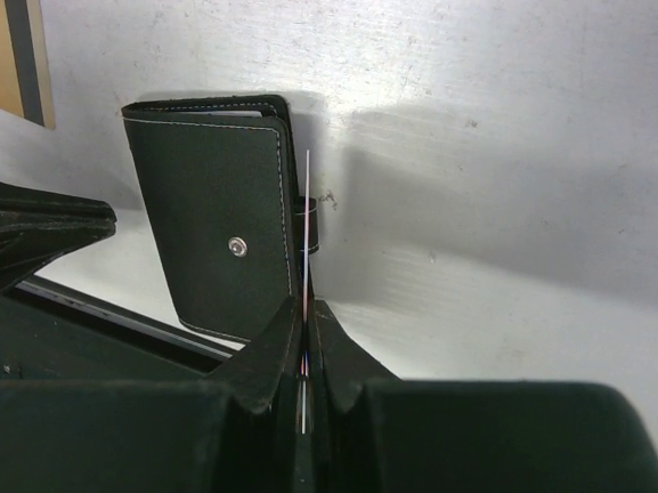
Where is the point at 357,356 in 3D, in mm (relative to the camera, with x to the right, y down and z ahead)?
(6, 23, 92)

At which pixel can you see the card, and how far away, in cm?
(307,200), 17.5 cm

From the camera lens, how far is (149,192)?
18.8cm

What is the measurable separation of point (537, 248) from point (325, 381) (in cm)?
11.4

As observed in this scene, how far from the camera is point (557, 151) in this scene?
0.14 metres

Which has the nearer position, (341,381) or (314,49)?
(341,381)

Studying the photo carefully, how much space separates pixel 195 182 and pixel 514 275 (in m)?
0.13

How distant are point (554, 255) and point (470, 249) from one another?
1.12 inches

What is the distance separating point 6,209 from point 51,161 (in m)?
0.06

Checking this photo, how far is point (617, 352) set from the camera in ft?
0.56

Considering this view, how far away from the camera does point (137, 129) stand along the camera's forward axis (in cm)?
17.4

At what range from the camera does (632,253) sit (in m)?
0.15

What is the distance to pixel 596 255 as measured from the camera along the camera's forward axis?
0.15 m

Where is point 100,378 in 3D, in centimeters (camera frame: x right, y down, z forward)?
(-16.5, 9.5, 31.7)

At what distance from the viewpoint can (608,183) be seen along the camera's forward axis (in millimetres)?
143

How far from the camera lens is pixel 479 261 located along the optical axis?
17.1cm

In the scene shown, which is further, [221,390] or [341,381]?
[341,381]
